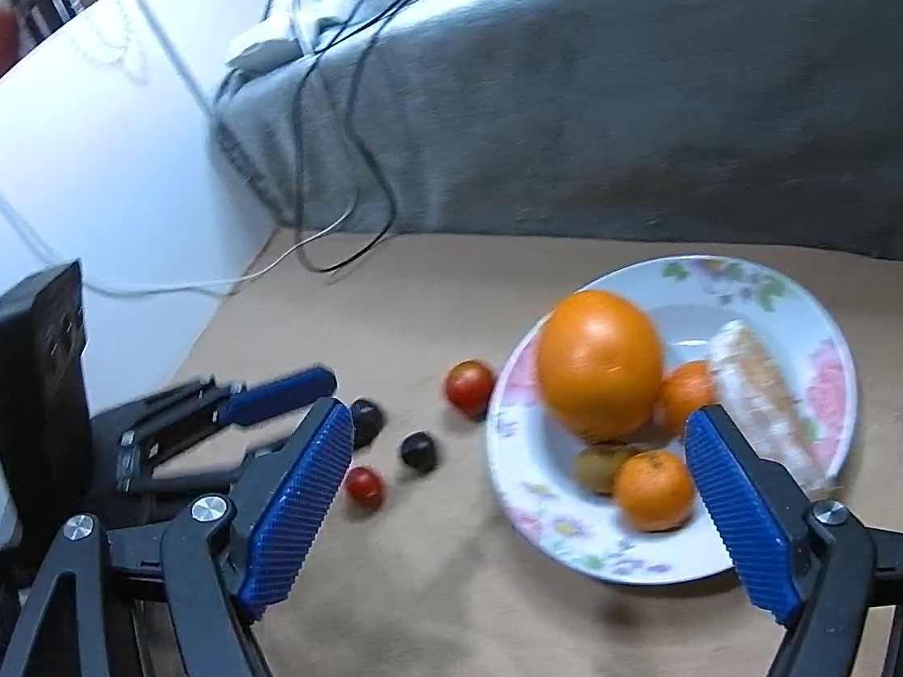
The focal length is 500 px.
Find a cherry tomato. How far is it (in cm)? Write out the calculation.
Pixel: (469, 387)
Edges: (460, 411), (477, 361)
Apparent size = √((477 - 460)² + (411 - 361)²) = 53 px
Real size ≈ 3.1 cm
Depth = focal length × real size / apparent size = 500 × 3.1 / 53 = 29.2 cm
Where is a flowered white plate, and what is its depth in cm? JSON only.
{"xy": [690, 299], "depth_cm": 26.6}
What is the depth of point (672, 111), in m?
0.252
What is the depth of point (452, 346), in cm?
33.9
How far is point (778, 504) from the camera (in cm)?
7.3
